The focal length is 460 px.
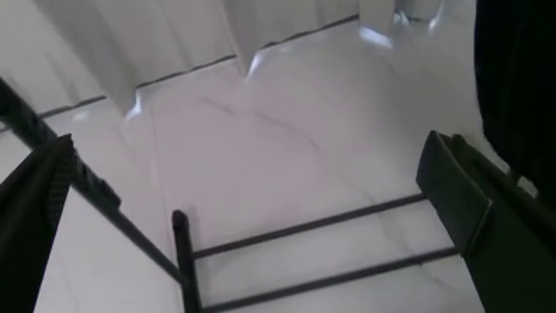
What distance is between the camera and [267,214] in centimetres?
116.7

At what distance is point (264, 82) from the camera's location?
1379mm

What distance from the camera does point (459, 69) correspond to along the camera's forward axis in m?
1.322

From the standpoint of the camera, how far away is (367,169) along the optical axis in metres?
1.199

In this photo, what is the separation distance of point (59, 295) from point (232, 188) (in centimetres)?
52.7

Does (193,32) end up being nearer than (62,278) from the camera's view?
No

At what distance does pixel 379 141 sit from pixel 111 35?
2.553ft

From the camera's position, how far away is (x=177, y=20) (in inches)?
48.85

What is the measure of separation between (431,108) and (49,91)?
106.8 cm

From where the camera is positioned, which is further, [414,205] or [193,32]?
[193,32]

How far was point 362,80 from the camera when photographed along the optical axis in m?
1.340

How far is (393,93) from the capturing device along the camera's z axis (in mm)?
1305

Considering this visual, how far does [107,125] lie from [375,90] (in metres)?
0.797

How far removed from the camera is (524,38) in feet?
2.007

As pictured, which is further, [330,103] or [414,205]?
[330,103]

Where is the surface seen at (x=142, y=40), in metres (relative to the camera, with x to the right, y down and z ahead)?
(-0.385, -0.332, 1.267)

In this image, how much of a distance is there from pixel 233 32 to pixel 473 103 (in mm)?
650

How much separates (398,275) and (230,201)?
1.430ft

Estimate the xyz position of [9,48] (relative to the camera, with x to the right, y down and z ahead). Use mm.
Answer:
(-691, -280, 1094)

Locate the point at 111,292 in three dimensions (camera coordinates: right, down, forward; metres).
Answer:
(-0.417, 0.343, 1.101)

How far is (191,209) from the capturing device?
3.917 ft
